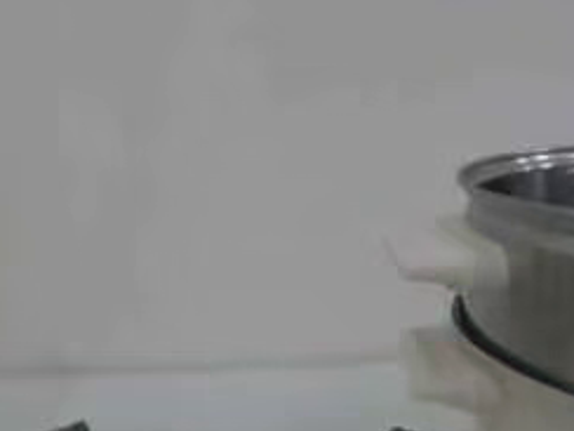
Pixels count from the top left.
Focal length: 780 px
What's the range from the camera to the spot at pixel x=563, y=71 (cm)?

69.6 centimetres

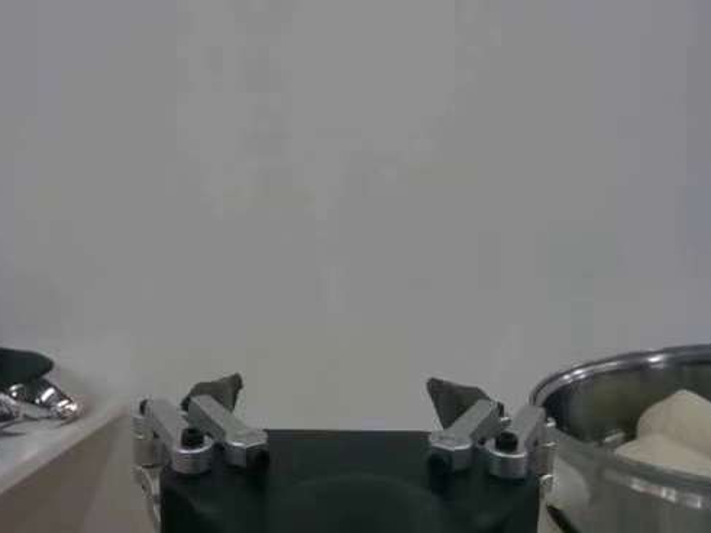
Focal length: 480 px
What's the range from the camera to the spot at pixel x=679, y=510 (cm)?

24.9 centimetres

